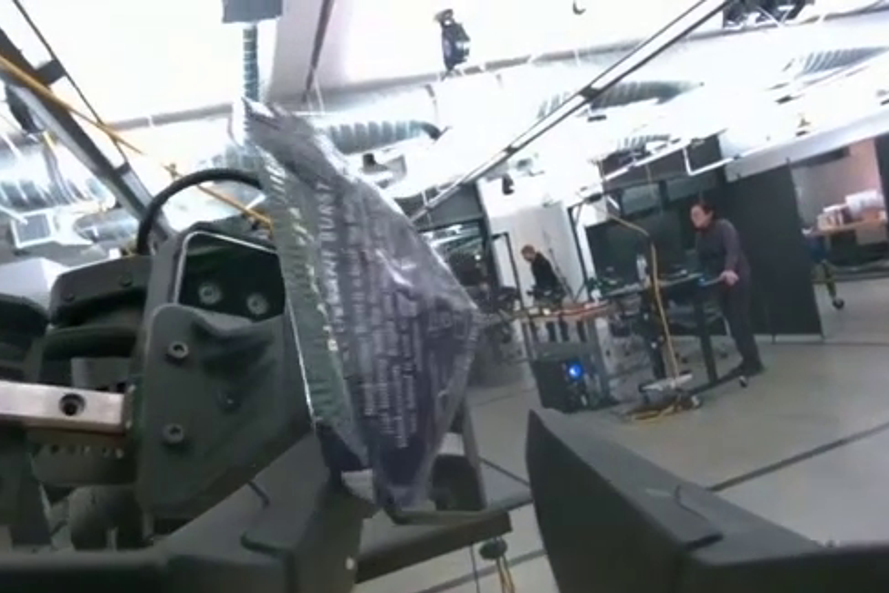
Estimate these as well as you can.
Question: Horizontally speaking, is the metal plate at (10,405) right of the tool tip?
Answer: No.

Question: The metal plate: still ahead of the fingertips after they advance 70 millimeters in the direction they face?
Answer: No.

